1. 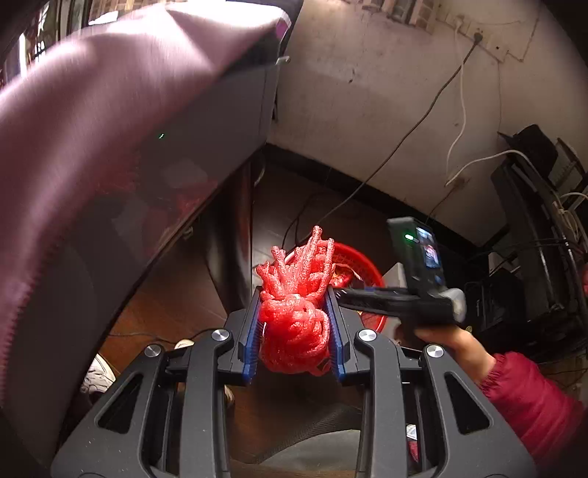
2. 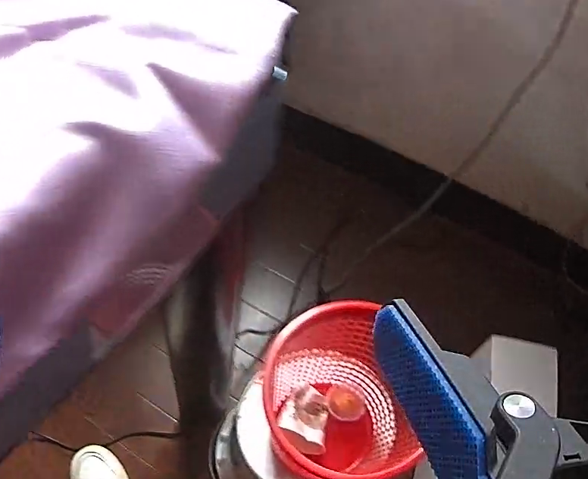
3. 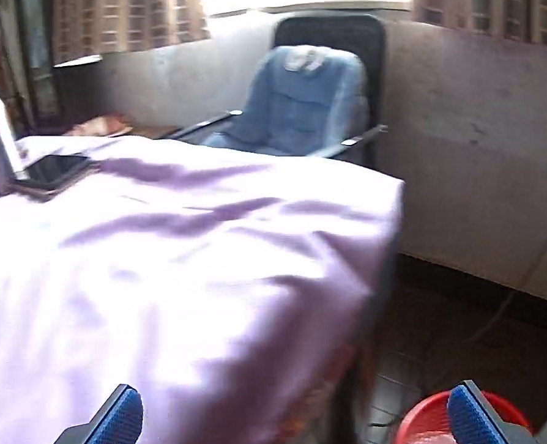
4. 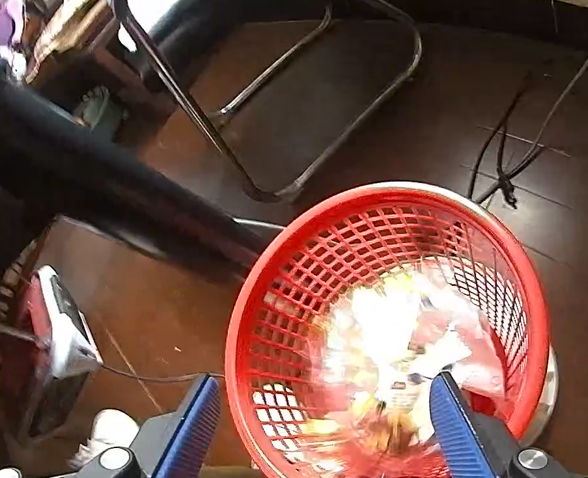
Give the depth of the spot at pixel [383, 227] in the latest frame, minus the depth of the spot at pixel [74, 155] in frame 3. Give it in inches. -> -8.3 inches
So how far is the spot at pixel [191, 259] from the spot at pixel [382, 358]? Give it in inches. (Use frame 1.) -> 35.9 inches
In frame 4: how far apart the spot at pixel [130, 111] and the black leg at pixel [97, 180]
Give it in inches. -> 65.6 inches
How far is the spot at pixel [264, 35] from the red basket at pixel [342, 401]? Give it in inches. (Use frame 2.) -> 19.1 inches
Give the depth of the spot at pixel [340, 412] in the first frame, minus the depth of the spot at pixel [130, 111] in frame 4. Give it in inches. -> -57.3 inches
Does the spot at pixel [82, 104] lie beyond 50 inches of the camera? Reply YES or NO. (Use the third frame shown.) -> YES
